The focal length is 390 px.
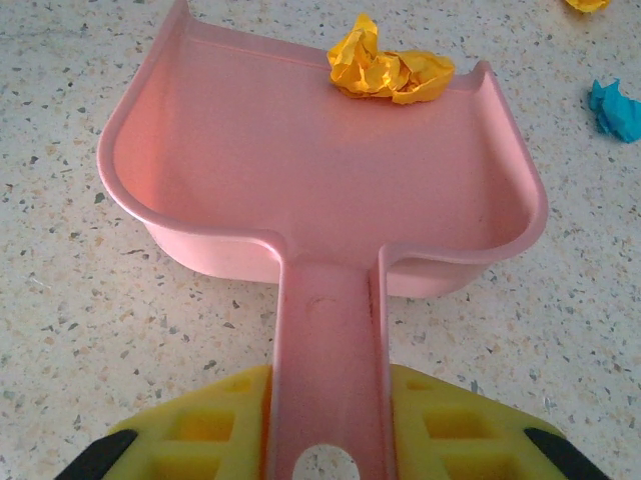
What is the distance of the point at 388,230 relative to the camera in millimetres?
148

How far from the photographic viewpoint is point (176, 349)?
0.13 m

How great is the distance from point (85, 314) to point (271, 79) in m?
0.12

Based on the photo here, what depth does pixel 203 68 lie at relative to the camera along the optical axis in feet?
0.54

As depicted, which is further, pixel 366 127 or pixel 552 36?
pixel 552 36

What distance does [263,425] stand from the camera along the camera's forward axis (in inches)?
2.96

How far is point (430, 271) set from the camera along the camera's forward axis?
0.11m

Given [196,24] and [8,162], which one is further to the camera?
[196,24]

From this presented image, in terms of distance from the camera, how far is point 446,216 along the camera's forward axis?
15.3 centimetres

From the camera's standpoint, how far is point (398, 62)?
0.16 meters

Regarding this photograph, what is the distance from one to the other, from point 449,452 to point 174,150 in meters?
0.13

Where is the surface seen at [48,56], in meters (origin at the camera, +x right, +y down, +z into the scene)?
(-0.110, -0.076, 0.156)

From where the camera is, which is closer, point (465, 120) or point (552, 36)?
point (465, 120)

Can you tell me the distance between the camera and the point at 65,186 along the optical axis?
141mm

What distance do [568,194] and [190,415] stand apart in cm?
19.1

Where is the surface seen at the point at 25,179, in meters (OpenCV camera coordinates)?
(-0.106, -0.023, 0.139)

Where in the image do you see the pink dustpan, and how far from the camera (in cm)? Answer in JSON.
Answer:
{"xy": [300, 160], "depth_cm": 15.5}

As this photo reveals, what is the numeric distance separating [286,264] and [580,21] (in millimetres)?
252
